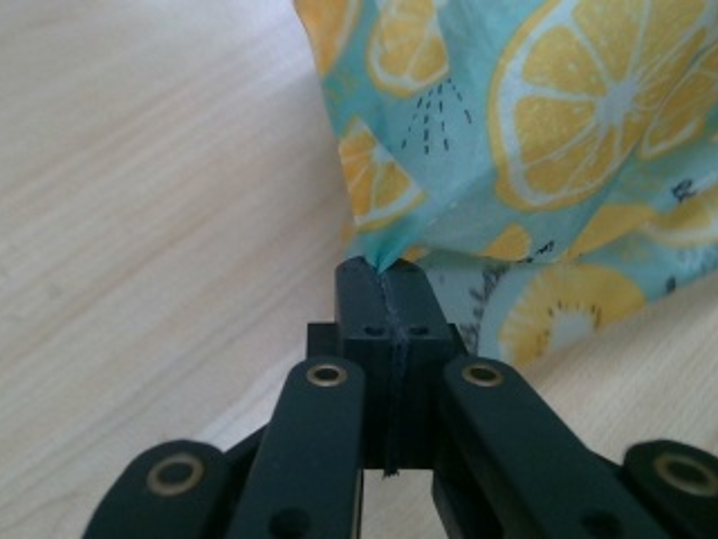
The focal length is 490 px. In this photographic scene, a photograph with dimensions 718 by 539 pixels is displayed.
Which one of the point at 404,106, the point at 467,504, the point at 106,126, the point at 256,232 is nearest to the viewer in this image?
the point at 467,504

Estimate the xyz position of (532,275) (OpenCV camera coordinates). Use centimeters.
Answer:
(5.4, 0.2, 15.5)

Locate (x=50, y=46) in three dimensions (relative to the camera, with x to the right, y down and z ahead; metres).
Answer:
(-0.168, -0.121, 0.252)

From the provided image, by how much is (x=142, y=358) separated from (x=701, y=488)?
0.16m

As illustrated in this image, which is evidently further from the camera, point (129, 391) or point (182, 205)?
point (182, 205)

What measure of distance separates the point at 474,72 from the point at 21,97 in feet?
0.73

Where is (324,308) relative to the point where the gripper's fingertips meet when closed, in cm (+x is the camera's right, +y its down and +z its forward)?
(-1.4, 0.7, 6.1)

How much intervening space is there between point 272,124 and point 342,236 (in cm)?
7.0

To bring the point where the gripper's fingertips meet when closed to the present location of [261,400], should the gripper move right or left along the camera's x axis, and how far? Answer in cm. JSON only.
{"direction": "left", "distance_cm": 3.4}

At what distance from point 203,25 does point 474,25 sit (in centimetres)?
17.9

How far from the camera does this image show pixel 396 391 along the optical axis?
0.08 metres

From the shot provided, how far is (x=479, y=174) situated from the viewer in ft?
0.45

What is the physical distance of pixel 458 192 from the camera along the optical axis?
13.7 centimetres

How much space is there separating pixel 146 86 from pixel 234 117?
52mm

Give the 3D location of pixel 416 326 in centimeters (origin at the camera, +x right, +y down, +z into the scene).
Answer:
(0.9, 1.0, 8.3)

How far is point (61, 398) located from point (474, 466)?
15.2cm

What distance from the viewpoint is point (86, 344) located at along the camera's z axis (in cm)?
16.8

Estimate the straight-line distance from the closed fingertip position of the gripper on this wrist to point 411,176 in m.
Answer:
0.04

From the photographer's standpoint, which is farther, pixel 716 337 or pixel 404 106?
pixel 716 337

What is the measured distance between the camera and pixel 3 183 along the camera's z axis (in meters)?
0.20

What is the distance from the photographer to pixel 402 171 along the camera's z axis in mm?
133

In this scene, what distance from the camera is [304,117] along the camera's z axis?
22.2cm

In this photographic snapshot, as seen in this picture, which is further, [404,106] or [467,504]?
[404,106]

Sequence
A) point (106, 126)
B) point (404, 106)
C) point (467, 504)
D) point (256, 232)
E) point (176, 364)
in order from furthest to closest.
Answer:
1. point (106, 126)
2. point (256, 232)
3. point (176, 364)
4. point (404, 106)
5. point (467, 504)

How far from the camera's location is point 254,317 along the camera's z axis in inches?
6.83

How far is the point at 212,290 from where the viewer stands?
17.8 centimetres

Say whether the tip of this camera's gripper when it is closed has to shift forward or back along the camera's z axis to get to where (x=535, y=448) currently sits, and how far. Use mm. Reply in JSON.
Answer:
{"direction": "back", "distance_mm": 56}
